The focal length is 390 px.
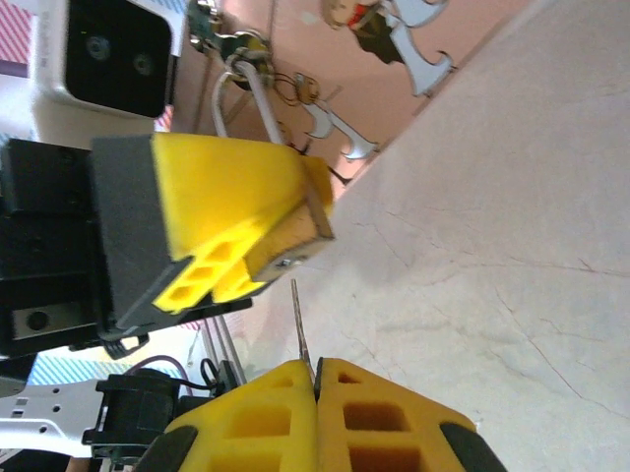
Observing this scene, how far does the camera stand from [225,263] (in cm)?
11.2

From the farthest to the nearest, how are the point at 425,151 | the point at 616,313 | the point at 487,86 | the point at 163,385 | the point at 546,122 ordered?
1. the point at 163,385
2. the point at 425,151
3. the point at 487,86
4. the point at 546,122
5. the point at 616,313

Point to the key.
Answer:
[299, 324]

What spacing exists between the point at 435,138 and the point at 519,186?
0.08m

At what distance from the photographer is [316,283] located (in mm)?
370

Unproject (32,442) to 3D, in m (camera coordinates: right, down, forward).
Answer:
(-0.251, 0.185, 0.347)

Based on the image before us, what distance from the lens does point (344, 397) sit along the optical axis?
0.07 m

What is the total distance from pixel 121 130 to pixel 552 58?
21.7cm

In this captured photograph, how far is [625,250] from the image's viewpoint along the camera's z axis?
0.15m

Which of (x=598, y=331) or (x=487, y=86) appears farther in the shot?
(x=487, y=86)

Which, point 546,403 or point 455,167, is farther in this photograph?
point 455,167

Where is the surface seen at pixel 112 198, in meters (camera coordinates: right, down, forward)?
(-0.058, -0.011, 0.112)

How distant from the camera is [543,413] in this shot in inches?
6.37

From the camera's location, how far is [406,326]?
248 millimetres

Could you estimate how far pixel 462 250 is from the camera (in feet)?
0.73

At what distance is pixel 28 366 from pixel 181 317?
0.14m

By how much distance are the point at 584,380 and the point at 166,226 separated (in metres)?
0.17

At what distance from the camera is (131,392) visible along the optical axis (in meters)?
0.40
